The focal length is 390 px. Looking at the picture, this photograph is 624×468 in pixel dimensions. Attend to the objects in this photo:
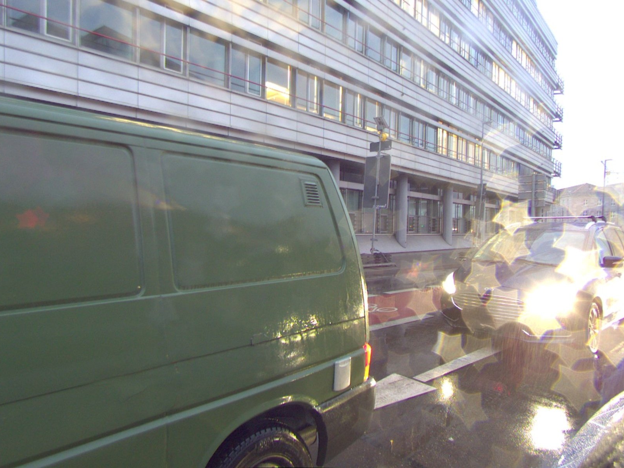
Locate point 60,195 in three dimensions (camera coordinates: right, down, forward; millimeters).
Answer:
(-732, -109, 1087)

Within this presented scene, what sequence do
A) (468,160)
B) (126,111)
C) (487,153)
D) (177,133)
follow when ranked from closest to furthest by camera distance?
(126,111), (177,133), (468,160), (487,153)

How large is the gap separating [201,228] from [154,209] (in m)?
0.17

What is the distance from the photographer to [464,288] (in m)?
5.38

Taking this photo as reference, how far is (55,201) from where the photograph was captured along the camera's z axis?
1064 millimetres

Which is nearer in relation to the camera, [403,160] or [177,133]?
[177,133]

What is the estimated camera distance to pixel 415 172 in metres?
21.4

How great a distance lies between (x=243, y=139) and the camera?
5.74 feet

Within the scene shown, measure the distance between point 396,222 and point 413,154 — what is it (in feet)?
12.0

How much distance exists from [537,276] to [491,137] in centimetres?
2729

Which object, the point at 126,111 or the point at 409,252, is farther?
the point at 409,252

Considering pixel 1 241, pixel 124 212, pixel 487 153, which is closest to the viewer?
pixel 1 241

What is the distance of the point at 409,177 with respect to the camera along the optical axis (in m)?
23.2

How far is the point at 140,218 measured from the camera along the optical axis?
1220mm

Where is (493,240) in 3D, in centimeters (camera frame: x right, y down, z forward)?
(305, 10, 669)

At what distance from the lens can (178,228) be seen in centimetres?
127

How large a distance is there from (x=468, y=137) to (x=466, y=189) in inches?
182

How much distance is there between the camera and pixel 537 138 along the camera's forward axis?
3891 centimetres

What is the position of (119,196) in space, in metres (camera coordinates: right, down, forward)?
(-0.61, -0.12, 1.20)

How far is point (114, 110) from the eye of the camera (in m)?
1.39

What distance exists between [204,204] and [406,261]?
1667 cm

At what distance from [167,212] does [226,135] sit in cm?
55

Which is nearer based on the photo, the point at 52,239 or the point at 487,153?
the point at 52,239
